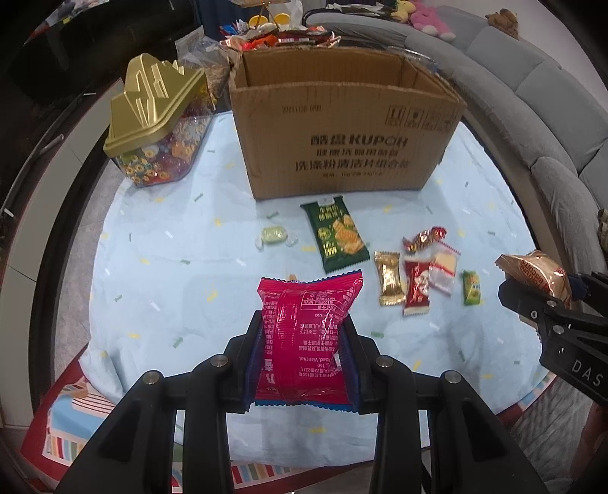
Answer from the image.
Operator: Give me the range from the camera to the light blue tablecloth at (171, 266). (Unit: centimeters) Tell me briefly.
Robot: Depth: 25 centimetres.
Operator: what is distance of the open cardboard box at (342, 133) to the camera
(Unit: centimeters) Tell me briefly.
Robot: Roughly 20 centimetres.
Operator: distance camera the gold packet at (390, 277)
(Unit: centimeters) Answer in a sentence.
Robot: The gold packet at (390, 277) sits about 23 centimetres away.
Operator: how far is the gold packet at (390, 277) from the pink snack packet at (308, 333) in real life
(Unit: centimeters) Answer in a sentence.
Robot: The distance is about 17 centimetres.
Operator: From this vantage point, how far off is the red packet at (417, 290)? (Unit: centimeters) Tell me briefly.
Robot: 22 centimetres or so.
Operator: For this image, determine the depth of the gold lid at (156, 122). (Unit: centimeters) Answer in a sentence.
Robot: It's about 22 centimetres away.
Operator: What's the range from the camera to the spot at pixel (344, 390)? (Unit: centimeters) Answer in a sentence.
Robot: The camera is 9 centimetres from the spot at pixel (344, 390).
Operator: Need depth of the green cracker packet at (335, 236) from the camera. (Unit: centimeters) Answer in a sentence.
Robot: It's 25 centimetres away.
